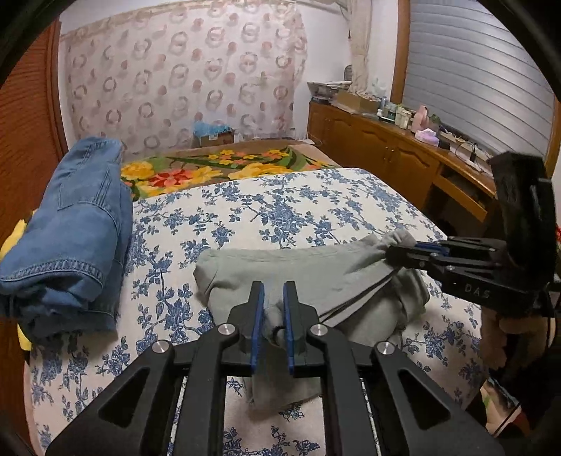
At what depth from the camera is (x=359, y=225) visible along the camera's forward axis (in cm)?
32.0

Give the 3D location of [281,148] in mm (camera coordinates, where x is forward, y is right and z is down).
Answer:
(1330, 39, -566)

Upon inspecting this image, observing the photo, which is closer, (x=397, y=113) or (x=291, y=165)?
(x=291, y=165)

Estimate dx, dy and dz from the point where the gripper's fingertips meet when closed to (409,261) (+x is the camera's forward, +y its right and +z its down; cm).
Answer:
(2.8, 11.4, -1.3)

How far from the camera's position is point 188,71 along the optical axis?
1.36 metres

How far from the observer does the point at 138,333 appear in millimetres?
170

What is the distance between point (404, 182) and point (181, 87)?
1.93 meters

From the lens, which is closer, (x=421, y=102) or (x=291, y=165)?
(x=291, y=165)

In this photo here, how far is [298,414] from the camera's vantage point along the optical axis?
0.433ft

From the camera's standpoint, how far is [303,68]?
5.488 feet

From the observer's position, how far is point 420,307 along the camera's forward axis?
0.620 ft

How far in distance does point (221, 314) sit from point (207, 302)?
0.03 meters

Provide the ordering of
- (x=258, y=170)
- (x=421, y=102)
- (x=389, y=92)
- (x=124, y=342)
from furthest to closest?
(x=389, y=92)
(x=421, y=102)
(x=258, y=170)
(x=124, y=342)

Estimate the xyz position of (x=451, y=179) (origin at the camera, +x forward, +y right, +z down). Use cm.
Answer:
(96.5, 106.5, -34.3)

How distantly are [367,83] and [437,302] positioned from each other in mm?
2186

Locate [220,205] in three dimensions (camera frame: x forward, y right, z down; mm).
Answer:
(336, -88, -49)

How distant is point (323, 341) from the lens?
69 millimetres

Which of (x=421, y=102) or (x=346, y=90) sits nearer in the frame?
(x=421, y=102)

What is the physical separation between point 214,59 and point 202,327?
2.06m

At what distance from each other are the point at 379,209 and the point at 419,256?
22.3 centimetres

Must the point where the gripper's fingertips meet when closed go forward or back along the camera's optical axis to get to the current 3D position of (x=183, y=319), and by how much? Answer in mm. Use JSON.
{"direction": "forward", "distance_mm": 61}

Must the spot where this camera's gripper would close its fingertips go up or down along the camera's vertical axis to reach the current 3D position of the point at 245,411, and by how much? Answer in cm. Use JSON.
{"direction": "down", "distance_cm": 10.7}

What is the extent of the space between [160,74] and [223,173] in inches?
51.71

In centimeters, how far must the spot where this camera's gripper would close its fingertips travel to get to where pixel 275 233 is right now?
16.9

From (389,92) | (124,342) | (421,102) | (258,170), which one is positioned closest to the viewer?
(124,342)

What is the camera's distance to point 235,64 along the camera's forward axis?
1.47 metres

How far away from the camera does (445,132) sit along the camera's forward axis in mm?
1160
